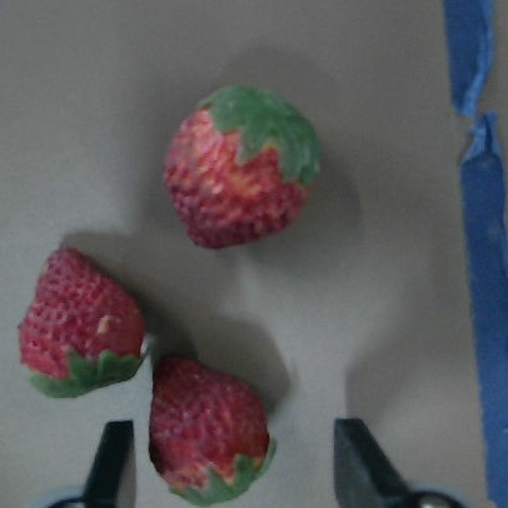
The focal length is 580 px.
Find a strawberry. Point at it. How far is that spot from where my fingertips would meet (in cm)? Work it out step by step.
Where the fingertips would meet: pixel (233, 451), depth ≈ 16.0 cm
Strawberry: pixel (242, 158), depth ≈ 11.4 cm
Ahead = object depth - fingertip depth = 11.4 - 16.0 = -4.6 cm
Right of the fingertips ≈ -0.2 cm
Down from the fingertips ≈ -7.4 cm
Total distance = √(ahead² + right² + down²) = √((-4.6)² + (-0.2)² + (-7.4)²) = 8.7 cm
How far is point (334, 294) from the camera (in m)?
0.147
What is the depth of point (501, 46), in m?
0.124
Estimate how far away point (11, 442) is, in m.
0.179
